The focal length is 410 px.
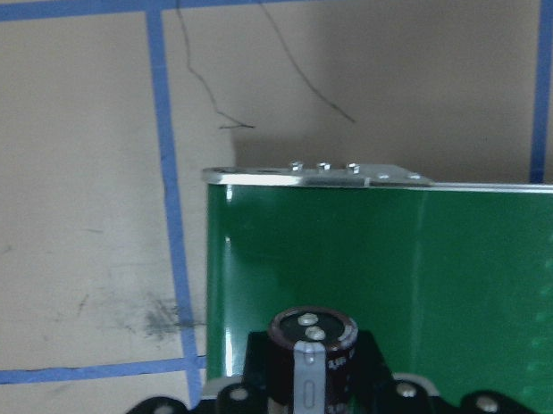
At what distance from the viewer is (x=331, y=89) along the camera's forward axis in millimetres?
263

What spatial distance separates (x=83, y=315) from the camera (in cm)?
29.0

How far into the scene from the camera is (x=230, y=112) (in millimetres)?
264

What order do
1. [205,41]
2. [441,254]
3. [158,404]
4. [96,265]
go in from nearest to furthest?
1. [158,404]
2. [441,254]
3. [205,41]
4. [96,265]

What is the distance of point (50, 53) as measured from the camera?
25.5cm

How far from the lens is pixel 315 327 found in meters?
0.14

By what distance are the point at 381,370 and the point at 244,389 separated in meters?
0.04

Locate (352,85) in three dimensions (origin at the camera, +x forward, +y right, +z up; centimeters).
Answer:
(26.3, 4.8, 7.8)

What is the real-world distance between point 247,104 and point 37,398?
0.856ft

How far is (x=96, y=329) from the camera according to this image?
292mm

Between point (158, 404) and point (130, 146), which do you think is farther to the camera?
point (130, 146)

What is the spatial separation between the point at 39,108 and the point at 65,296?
127 millimetres

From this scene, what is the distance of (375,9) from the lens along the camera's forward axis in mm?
254

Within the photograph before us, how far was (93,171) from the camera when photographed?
0.27m

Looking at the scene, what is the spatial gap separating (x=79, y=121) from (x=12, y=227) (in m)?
0.09

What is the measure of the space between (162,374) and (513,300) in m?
0.24

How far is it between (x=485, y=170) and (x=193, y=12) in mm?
214

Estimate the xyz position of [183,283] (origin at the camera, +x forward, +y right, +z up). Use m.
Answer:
(0.287, -0.064, -0.053)

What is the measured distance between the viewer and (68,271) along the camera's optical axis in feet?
0.93

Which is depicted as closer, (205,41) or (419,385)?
(419,385)

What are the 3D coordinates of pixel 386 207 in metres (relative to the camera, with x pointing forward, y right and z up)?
(0.206, 0.055, 0.000)

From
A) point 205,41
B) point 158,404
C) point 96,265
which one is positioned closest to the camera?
point 158,404

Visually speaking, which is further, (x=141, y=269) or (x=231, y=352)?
(x=141, y=269)
